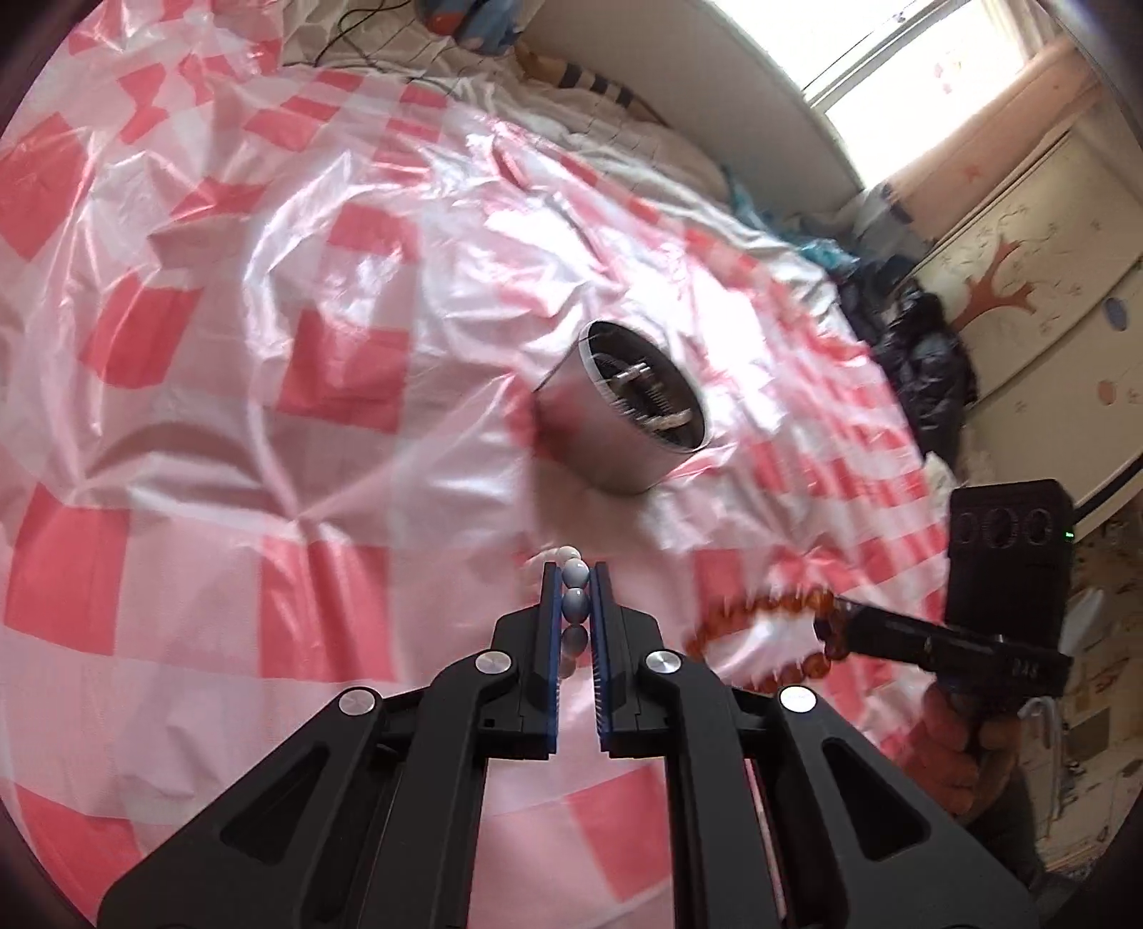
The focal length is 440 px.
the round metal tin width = 0.088 metres.
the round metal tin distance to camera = 0.224 metres.
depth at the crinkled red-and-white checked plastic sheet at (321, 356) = 0.171 metres.
